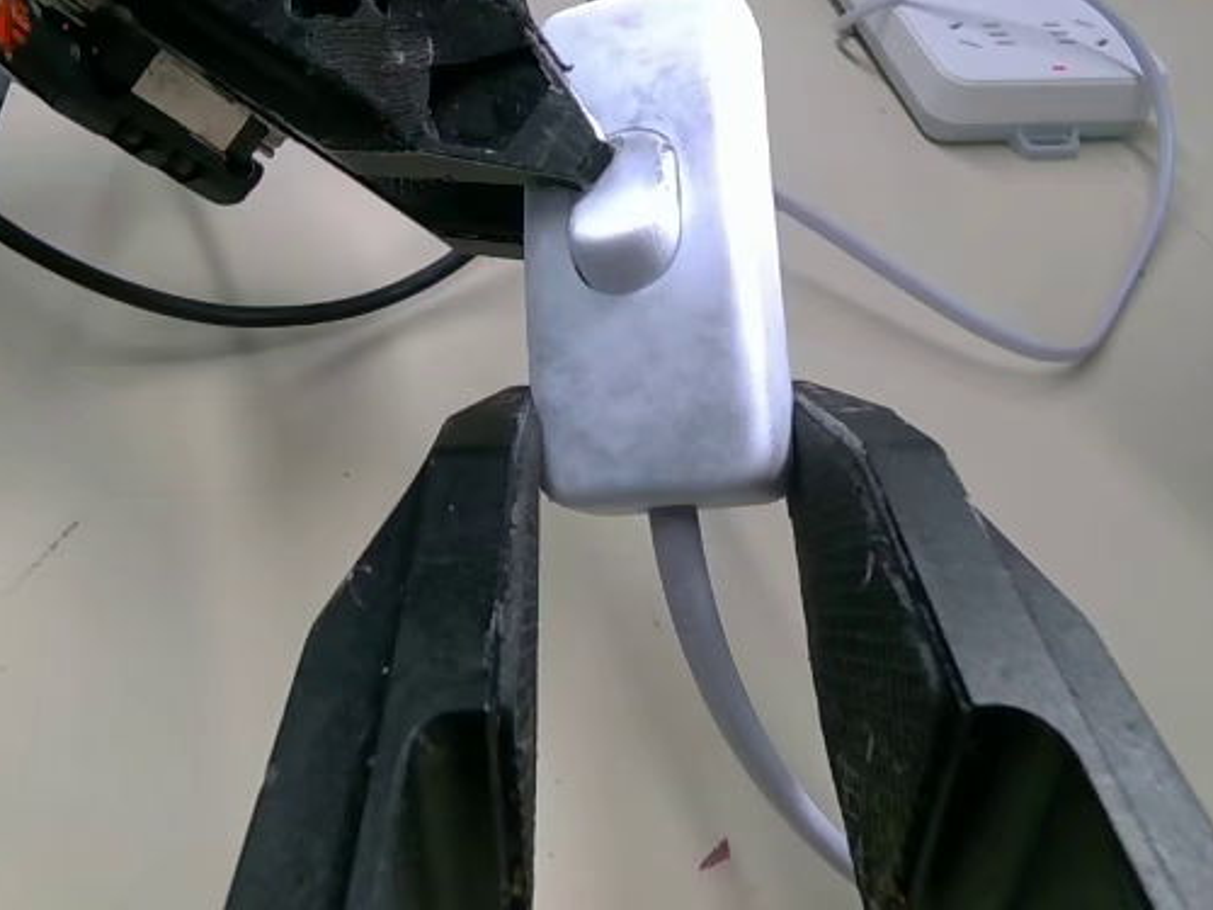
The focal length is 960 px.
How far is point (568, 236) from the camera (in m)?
0.096
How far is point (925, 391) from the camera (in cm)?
25.4
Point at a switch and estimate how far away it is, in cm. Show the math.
Pixel: (656, 306)
Edge pixels: (525, 239), (773, 217)
Size in the image = √((773 - 525)² + (239 - 217)²) = 249 px
Real size ≈ 2.5 cm
Depth = focal length × real size / size in the image = 960 × 2.5 / 249 = 9.6 cm
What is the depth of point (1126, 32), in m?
0.346
